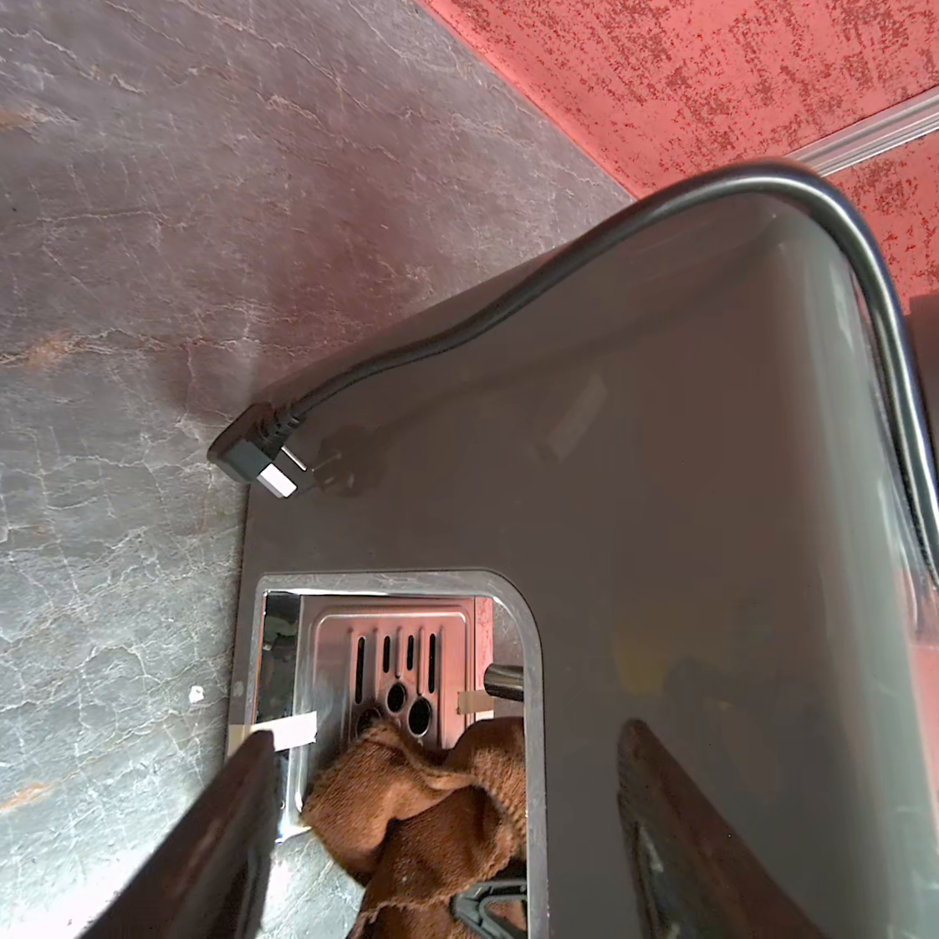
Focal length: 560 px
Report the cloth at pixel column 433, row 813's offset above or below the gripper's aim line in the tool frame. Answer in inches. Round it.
8 in down.
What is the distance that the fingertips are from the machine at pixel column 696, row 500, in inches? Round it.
3 in.
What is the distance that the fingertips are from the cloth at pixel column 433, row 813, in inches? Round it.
9 in.
